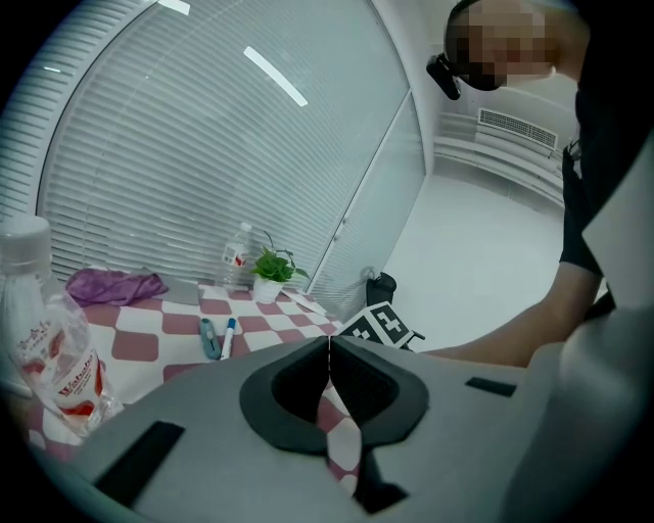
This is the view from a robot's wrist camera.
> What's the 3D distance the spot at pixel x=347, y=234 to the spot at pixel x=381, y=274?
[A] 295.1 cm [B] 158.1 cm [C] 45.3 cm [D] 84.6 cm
[D] 84.6 cm
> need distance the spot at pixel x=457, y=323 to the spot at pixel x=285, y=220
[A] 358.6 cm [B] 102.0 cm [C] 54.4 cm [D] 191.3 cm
[D] 191.3 cm
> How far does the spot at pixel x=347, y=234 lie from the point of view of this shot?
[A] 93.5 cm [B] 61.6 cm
[A] 93.5 cm
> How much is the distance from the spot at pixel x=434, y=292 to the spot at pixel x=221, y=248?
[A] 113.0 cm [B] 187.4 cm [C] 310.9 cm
[B] 187.4 cm
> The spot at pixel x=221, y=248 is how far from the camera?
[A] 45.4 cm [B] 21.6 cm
[A] 45.4 cm
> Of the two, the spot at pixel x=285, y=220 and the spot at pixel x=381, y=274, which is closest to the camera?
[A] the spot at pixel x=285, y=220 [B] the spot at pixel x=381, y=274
[A] the spot at pixel x=285, y=220
